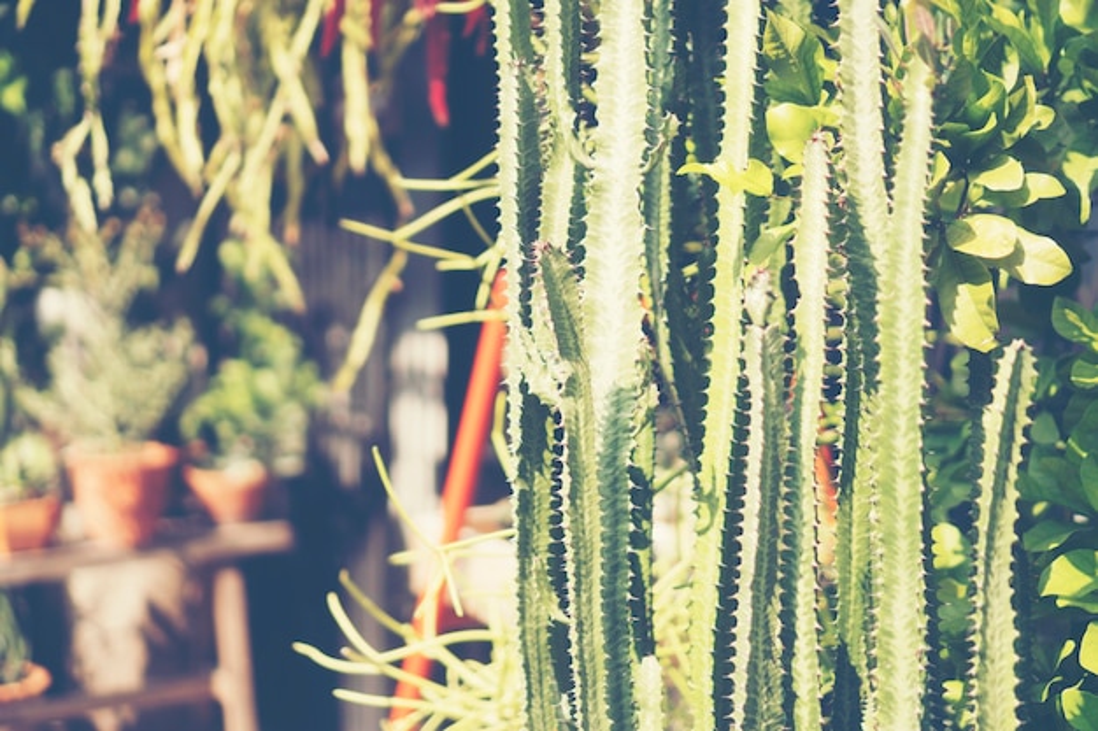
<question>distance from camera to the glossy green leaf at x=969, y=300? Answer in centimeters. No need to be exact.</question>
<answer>Its depth is about 132 centimeters.</answer>
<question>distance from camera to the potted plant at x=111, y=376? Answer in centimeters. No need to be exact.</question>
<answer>Its depth is about 249 centimeters.</answer>
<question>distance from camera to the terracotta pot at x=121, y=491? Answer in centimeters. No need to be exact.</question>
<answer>Its depth is about 241 centimeters.</answer>
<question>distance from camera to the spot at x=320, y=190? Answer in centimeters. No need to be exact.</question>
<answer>Its depth is about 254 centimeters.</answer>
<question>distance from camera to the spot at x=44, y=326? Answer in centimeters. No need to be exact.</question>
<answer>Its depth is about 260 centimeters.</answer>
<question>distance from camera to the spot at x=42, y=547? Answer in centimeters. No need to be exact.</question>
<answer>Its depth is about 241 centimeters.</answer>
